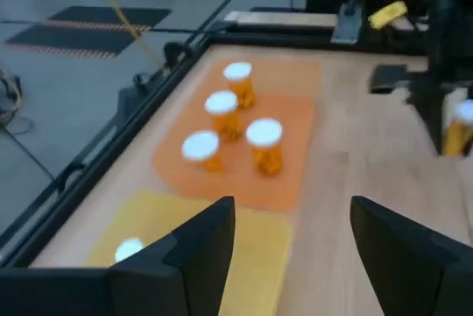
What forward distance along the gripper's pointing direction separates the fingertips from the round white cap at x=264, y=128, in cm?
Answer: 25.5 centimetres
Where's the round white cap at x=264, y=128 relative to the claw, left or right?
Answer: Left
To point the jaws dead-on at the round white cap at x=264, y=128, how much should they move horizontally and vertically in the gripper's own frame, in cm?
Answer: Left 1.6 centimetres, down 2.9 centimetres
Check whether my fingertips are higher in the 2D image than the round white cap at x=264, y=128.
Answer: No
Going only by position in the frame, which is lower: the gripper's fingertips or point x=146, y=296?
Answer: Point x=146, y=296
